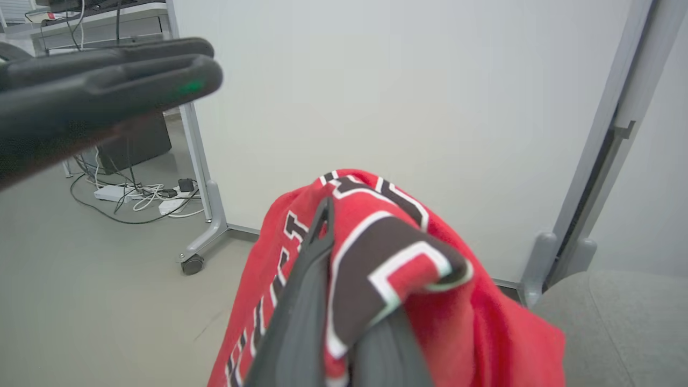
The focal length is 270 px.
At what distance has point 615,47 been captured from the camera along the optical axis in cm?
42.0

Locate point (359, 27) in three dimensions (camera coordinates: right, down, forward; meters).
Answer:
(0.038, -0.342, 0.539)

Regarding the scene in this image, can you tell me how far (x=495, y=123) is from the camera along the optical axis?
534 mm

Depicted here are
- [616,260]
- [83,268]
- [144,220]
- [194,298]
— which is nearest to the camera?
[616,260]

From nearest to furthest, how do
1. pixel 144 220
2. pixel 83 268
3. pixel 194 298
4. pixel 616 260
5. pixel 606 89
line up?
pixel 606 89 → pixel 616 260 → pixel 194 298 → pixel 83 268 → pixel 144 220

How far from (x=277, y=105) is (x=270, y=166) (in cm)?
17.9

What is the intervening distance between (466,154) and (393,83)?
22.5cm

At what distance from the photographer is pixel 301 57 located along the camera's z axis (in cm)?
60.5

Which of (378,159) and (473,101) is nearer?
(473,101)

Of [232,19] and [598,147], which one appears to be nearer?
[598,147]

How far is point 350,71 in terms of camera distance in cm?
58.4

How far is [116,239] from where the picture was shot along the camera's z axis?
38.91 inches

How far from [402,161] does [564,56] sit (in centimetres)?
35.5

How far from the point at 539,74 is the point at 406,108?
0.253m

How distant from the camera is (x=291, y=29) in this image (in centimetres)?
58.6

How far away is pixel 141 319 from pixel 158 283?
131mm

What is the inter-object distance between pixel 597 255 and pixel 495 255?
0.702 ft

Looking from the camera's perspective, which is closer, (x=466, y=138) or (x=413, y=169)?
(x=466, y=138)

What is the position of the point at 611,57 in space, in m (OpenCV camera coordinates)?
(0.471, -0.234, 0.428)

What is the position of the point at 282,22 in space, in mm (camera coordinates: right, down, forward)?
(-132, -383, 585)

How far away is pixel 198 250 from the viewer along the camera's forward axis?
834 mm

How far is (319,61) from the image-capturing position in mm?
596

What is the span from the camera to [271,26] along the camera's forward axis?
23.56 inches
